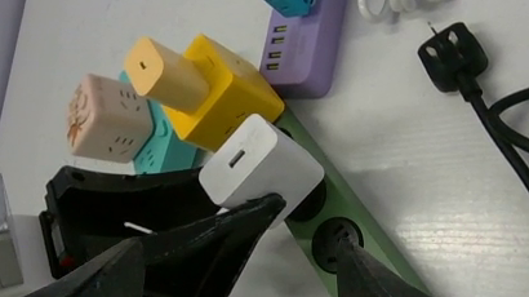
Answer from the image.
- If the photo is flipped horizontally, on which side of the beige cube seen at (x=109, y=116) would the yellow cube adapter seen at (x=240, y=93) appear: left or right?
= left
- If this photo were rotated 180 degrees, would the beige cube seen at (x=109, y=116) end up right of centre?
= yes
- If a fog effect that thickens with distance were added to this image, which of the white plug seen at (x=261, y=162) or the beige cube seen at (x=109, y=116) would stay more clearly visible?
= the white plug
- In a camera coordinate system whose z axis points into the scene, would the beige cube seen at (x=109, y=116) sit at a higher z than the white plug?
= yes
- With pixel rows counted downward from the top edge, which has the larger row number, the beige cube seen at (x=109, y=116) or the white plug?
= the white plug
